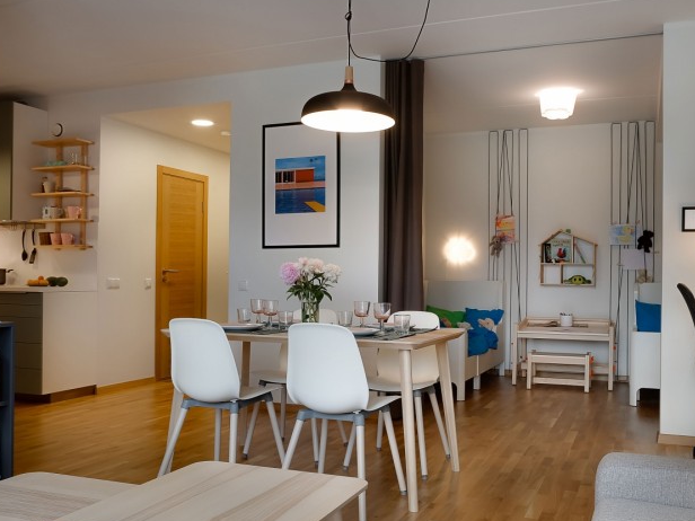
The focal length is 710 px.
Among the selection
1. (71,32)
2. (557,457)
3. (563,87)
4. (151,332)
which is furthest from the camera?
(151,332)

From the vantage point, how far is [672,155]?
452 centimetres

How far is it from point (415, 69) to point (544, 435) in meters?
2.74

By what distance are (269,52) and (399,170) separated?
128cm

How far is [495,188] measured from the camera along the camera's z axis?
7.80m

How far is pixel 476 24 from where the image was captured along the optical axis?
4.56m

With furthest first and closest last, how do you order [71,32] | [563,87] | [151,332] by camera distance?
[151,332] > [563,87] > [71,32]

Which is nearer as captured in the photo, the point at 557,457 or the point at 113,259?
the point at 557,457

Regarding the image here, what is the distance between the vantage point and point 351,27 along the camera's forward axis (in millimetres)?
4715

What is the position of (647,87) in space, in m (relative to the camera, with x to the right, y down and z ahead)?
(2.48, -1.43, 5.90)

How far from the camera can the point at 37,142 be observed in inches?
251

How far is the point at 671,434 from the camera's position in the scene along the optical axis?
14.5ft

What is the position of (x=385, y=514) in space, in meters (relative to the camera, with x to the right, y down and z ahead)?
(0.16, 1.10, 3.04)

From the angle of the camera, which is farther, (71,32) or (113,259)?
(113,259)

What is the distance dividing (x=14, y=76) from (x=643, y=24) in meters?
4.79

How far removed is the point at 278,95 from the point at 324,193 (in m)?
0.88

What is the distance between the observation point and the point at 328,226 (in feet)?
17.9

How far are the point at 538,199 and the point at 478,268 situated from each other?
0.99m

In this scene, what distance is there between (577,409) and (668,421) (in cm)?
114

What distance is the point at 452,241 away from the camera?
8.01 meters

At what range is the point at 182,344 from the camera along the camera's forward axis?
344 centimetres

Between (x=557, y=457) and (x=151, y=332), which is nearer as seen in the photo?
(x=557, y=457)

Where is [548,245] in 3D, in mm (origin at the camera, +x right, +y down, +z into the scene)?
(2136, -160, 7526)
